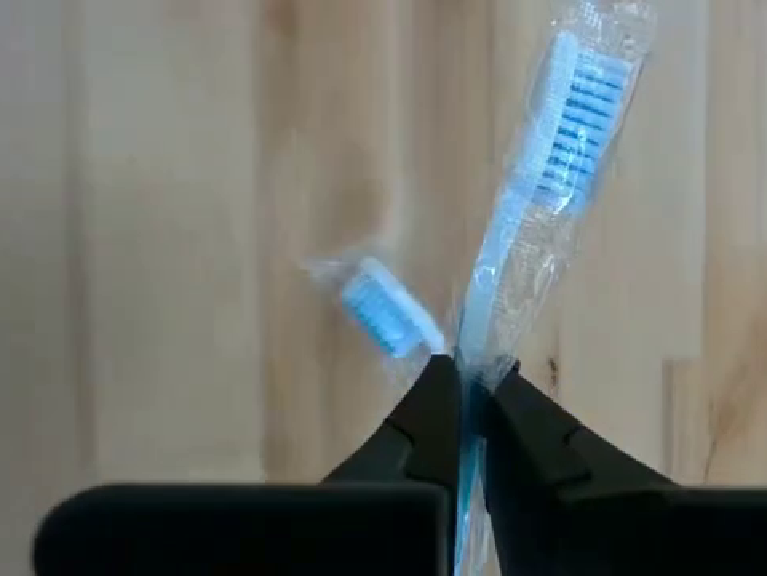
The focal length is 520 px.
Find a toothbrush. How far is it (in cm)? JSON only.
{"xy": [384, 309], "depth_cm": 16.5}
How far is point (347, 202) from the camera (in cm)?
16.0
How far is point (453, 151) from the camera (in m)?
0.171
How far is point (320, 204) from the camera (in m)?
0.157
